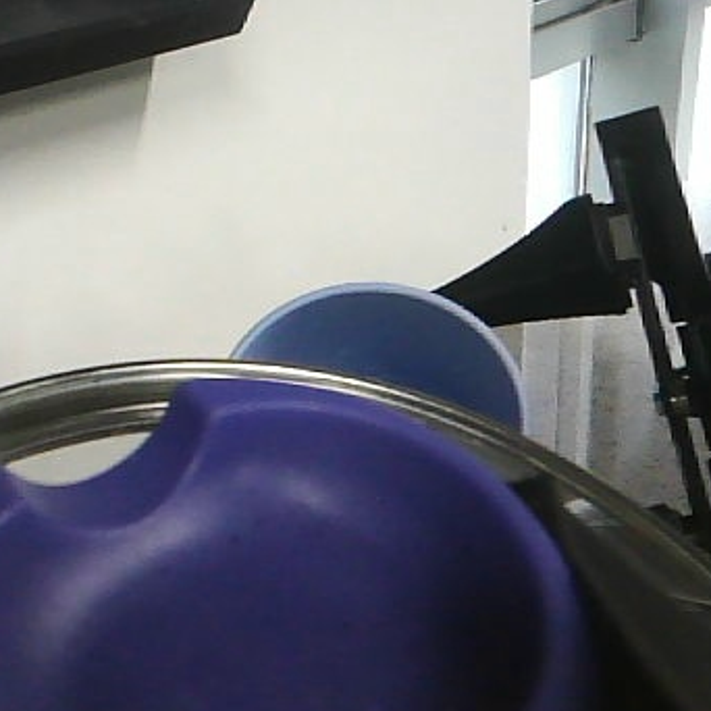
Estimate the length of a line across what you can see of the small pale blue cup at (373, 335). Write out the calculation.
True size ≈ 7.3 cm
Endpoints: (276, 311), (518, 371)
Size in pixels = sqrt((518 - 276)^2 + (371 - 311)^2) = 249 px
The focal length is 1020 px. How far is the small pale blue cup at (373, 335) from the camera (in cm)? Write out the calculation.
Depth = focal length * true size / size in pixels = 1020 * 7.3 / 249 = 29.9 cm
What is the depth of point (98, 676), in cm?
9.7
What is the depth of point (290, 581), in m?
0.106
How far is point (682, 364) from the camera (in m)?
0.297
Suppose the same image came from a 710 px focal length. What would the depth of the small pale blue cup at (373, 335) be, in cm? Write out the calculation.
Depth = focal length * true size / size in pixels = 710 * 7.3 / 249 = 20.8 cm
